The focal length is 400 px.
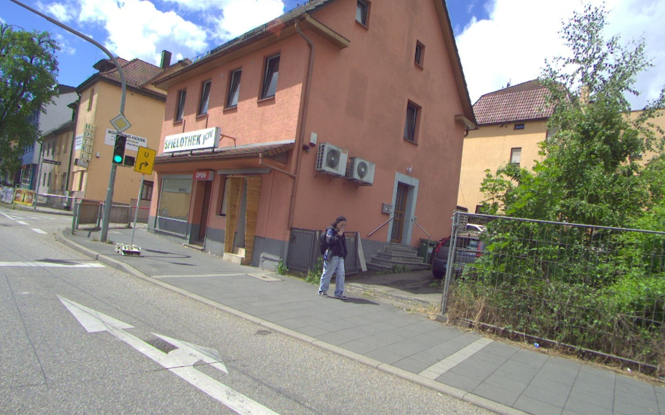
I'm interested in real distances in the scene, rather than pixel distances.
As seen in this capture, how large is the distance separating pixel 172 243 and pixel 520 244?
12.7 metres

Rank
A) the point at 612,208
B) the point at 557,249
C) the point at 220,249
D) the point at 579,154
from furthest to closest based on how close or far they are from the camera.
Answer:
the point at 220,249 > the point at 579,154 > the point at 612,208 > the point at 557,249

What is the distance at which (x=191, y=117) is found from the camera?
629 inches

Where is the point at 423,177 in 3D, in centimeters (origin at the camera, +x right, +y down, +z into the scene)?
(342, -107, 1479)

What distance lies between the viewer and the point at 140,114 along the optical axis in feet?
92.6

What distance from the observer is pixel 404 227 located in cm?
1456

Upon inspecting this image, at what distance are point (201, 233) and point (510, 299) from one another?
37.7 ft

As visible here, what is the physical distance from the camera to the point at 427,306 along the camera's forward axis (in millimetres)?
8071

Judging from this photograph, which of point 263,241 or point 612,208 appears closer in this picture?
point 612,208

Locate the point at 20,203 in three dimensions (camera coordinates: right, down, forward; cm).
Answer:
(-1874, -18, 2498)

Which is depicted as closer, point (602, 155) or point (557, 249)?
point (557, 249)

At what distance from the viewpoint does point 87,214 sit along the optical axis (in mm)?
15782

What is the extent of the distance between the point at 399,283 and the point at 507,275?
4.58 meters

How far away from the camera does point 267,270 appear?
1091 cm

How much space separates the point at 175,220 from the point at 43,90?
22.6 metres

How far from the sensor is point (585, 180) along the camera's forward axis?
7703 millimetres

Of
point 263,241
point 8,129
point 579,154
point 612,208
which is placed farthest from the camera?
point 8,129

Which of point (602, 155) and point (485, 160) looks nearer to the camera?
point (602, 155)

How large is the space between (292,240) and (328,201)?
5.73 feet

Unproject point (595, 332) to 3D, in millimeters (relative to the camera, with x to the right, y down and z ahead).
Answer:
(3928, 1800, 5650)

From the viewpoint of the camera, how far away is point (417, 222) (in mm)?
14704

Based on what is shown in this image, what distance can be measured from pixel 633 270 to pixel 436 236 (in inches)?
358

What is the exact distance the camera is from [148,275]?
8.18m
